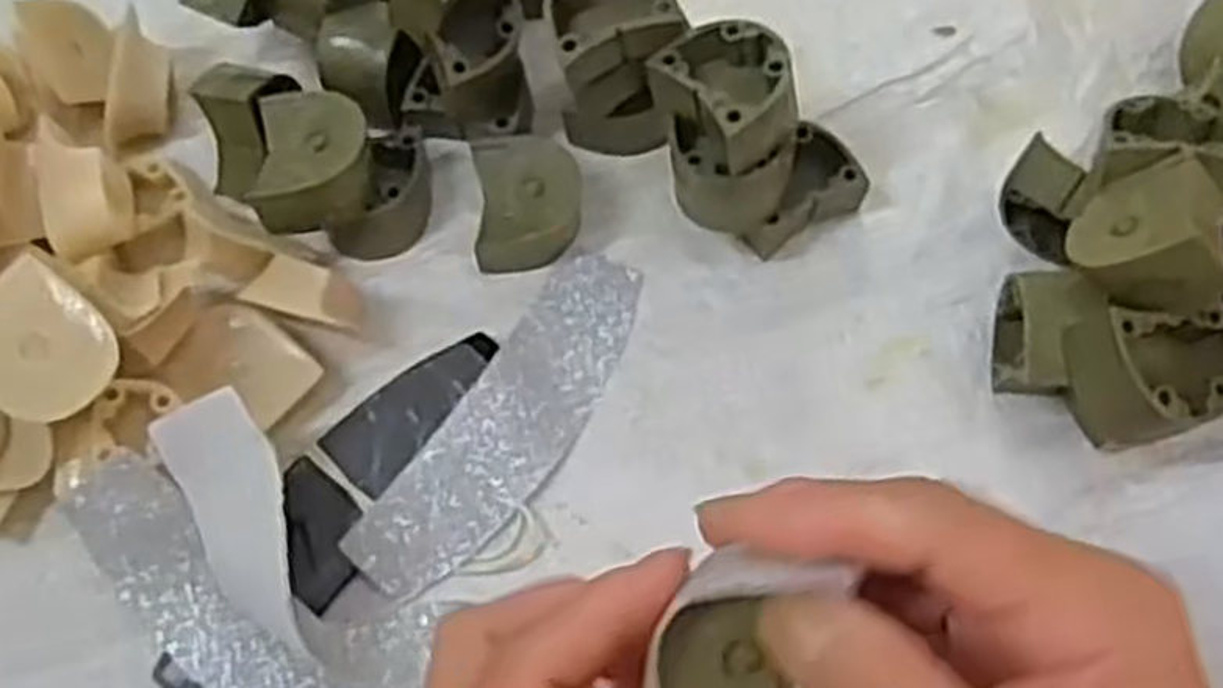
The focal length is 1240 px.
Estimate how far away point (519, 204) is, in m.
0.46
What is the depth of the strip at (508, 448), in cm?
44.5
